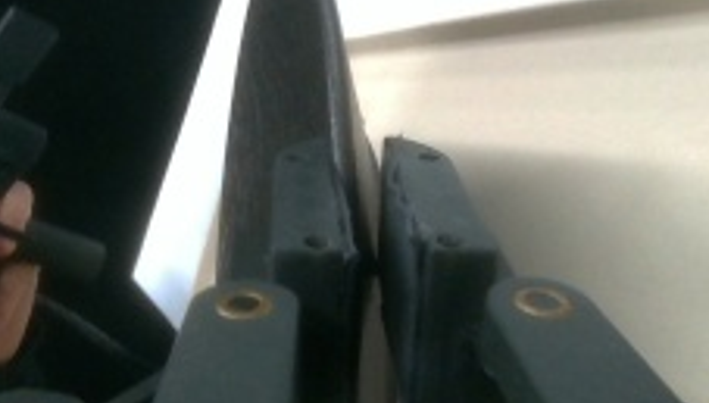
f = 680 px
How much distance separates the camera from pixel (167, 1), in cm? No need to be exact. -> 121 centimetres
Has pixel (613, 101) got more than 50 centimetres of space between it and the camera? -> no
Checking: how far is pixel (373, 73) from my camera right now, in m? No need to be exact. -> 0.32 metres
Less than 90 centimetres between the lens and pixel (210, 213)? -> yes
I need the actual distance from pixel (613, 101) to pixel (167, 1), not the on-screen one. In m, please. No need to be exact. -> 1.14 metres
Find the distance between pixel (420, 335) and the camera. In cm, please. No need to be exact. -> 8 centimetres
